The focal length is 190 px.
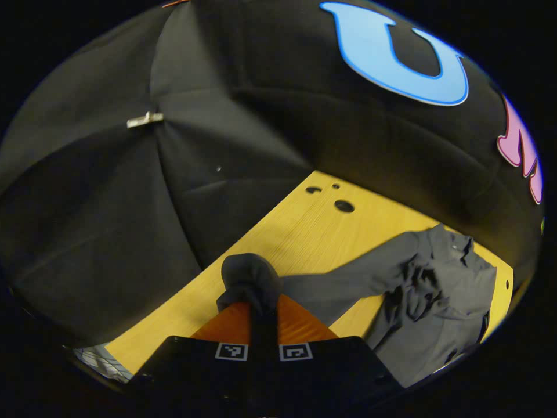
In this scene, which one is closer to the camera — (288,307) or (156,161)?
(288,307)

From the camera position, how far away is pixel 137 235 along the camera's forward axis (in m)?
0.434

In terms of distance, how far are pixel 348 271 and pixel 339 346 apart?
0.808 ft

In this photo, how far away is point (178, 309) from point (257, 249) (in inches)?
7.28

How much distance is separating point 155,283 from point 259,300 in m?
0.621

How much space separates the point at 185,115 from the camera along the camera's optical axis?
406 mm

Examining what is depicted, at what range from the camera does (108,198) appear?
0.337 m

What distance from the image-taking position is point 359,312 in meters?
0.224

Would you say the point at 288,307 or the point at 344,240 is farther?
the point at 344,240

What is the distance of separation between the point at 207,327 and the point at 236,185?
542mm

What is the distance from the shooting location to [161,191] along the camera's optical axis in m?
0.460

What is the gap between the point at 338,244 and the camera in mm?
349

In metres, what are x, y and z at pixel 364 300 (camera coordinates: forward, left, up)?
(0.242, -0.140, -0.164)

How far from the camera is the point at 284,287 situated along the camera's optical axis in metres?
0.262

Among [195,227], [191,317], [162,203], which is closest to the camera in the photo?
[191,317]

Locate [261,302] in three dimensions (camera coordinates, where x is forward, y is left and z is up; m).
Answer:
(0.120, 0.011, -0.078)

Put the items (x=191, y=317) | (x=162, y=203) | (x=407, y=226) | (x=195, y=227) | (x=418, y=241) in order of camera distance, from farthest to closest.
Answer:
(x=195, y=227) → (x=162, y=203) → (x=407, y=226) → (x=418, y=241) → (x=191, y=317)

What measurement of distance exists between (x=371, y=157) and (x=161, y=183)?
572 mm

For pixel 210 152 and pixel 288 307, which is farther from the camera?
pixel 210 152

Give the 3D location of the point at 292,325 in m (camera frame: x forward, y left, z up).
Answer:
(0.090, -0.009, -0.078)

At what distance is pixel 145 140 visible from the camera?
371 mm

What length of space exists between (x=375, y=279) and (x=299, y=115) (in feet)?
1.443

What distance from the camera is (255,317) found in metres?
0.100
